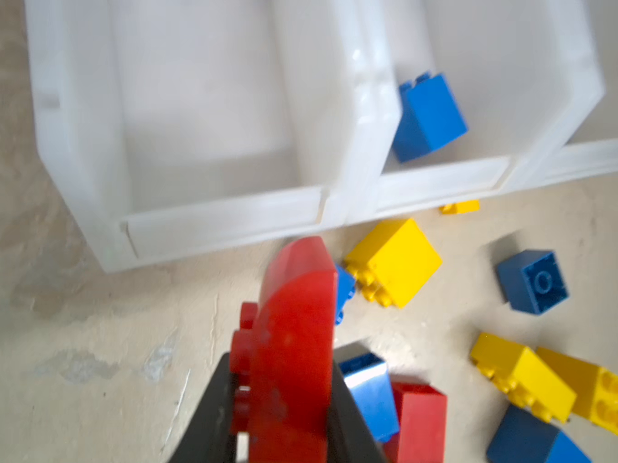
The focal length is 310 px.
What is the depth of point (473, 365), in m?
0.214
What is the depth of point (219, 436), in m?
0.064
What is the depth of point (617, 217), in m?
0.262
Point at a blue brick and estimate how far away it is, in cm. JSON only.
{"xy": [529, 276], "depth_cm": 21.0}
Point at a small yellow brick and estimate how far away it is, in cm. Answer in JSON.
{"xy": [608, 397], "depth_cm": 18.9}
